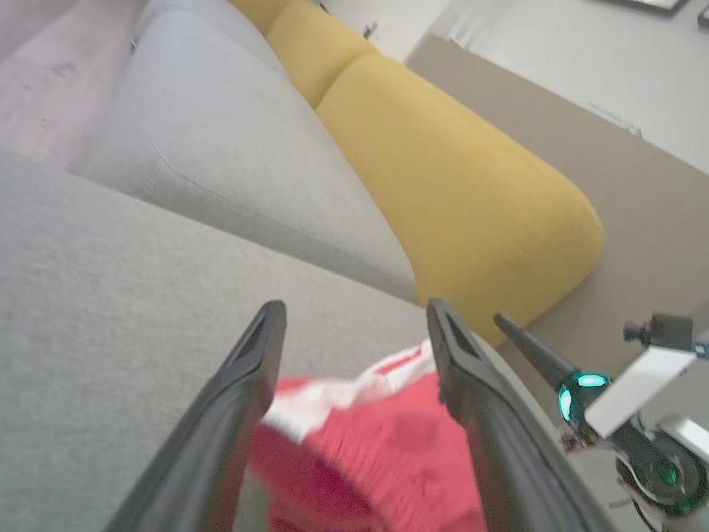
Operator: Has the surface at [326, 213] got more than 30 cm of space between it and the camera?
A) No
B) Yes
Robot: B
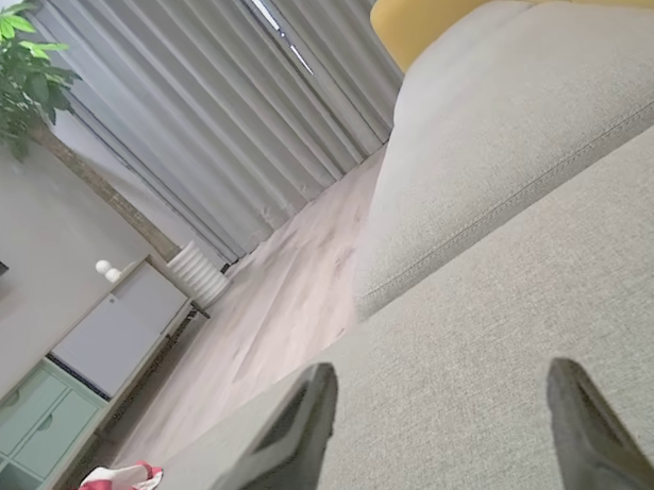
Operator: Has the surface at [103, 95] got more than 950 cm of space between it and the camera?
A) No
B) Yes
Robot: A
